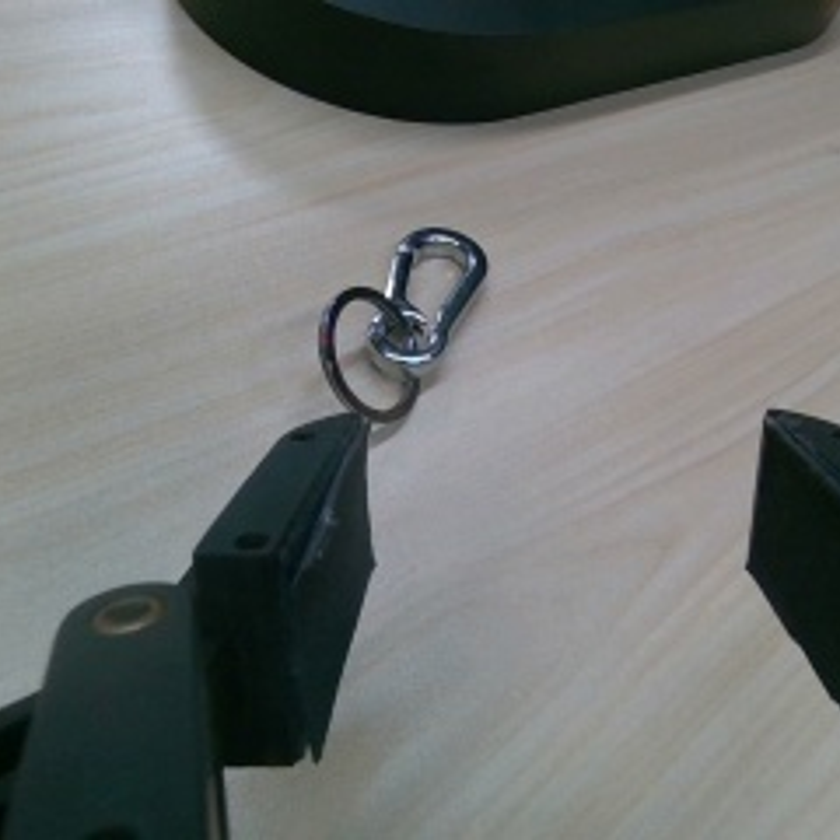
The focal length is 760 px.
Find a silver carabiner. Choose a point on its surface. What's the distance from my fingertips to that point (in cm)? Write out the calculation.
Where the fingertips would meet: pixel (555, 470), depth ≈ 11.4 cm
Silver carabiner: pixel (411, 348), depth ≈ 17.8 cm
Ahead = object depth - fingertip depth = 17.8 - 11.4 = 6.4 cm
Right of the fingertips ≈ -2.8 cm
Down from the fingertips ≈ -2.4 cm
Total distance = √(ahead² + right² + down²) = √(6.4² + (-2.8)² + (-2.4)²) = 7.4 cm
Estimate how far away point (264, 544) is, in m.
0.072
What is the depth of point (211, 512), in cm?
14.9
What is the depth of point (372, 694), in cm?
13.9
